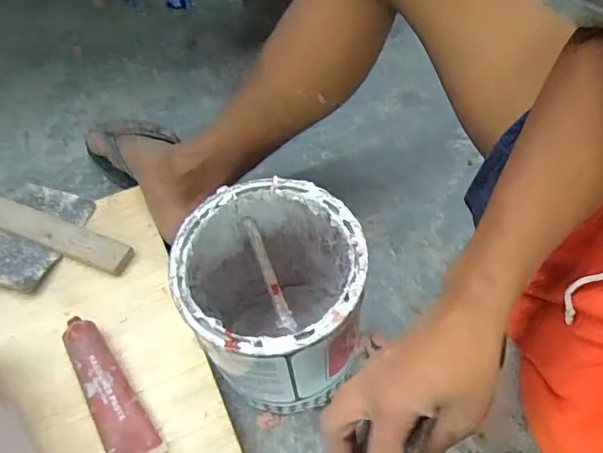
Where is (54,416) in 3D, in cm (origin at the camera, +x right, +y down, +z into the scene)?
(-25.5, 19.6, 54.6)

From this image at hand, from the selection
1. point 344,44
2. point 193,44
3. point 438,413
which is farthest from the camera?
point 193,44

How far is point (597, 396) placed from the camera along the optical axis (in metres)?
0.362

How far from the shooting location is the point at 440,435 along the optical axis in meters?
0.320

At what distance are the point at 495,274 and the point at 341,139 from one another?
0.496 meters

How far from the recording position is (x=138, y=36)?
1.039 m

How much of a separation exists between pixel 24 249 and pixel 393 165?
1.649ft

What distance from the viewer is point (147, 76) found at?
35.62 inches

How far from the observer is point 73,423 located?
1.771 feet

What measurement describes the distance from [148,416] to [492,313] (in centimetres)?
37.2

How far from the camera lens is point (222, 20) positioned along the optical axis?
1034 mm

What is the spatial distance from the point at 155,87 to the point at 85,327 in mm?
453

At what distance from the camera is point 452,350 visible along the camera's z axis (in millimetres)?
323

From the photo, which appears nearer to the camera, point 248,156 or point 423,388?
point 423,388

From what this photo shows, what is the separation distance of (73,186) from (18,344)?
0.884ft

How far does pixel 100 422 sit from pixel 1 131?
0.547m

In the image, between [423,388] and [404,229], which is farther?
[404,229]

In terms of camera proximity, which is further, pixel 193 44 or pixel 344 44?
pixel 193 44

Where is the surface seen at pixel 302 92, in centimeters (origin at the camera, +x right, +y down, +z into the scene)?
(0.1, -14.2, 54.5)

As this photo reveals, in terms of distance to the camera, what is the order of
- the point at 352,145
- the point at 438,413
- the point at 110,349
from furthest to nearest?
the point at 352,145, the point at 110,349, the point at 438,413

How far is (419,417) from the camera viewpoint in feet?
1.054

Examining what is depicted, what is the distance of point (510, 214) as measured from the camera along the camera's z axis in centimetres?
33.7

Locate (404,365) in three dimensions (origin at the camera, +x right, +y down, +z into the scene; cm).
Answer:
(6.7, 9.0, 32.9)
